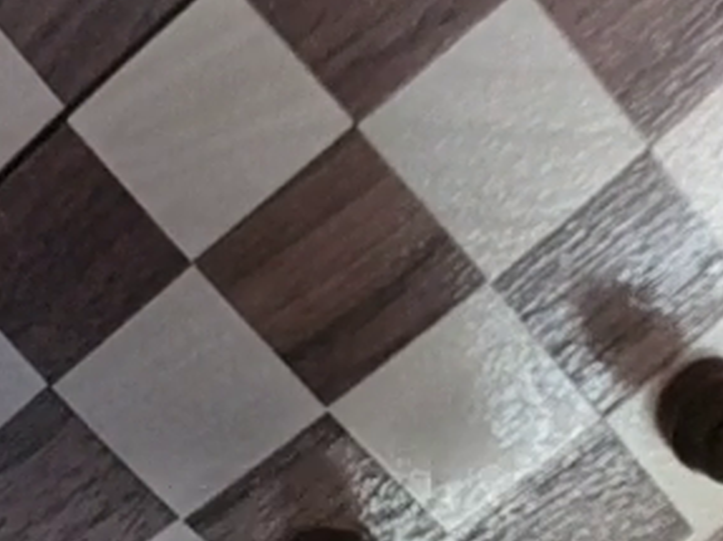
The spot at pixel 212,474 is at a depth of 5.1 in.
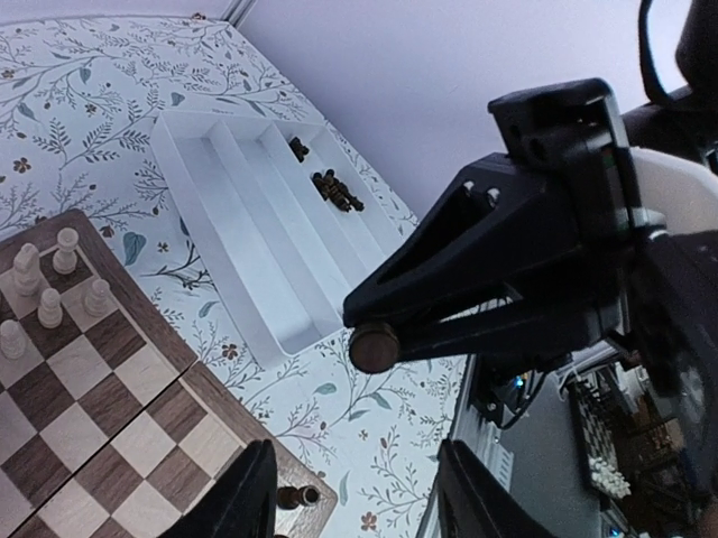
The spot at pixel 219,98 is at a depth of 17.8 in.
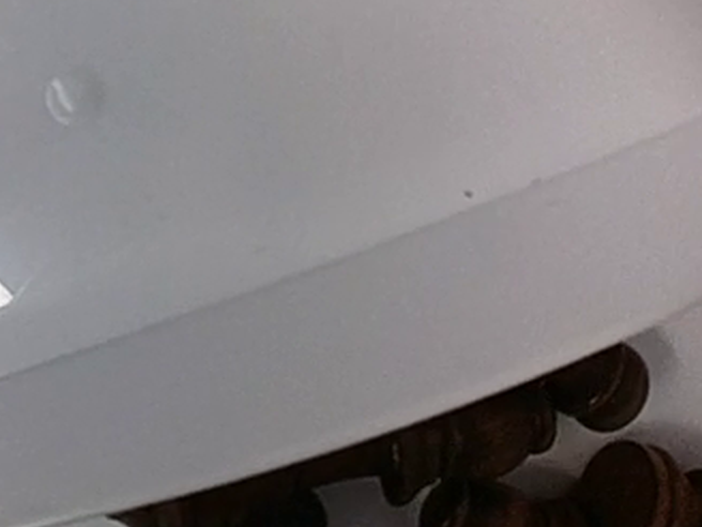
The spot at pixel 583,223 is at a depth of 2.8 in.
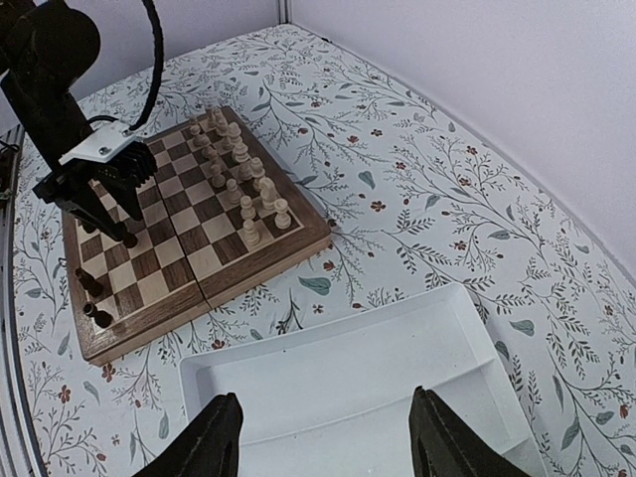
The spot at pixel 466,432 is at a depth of 2.6 in.
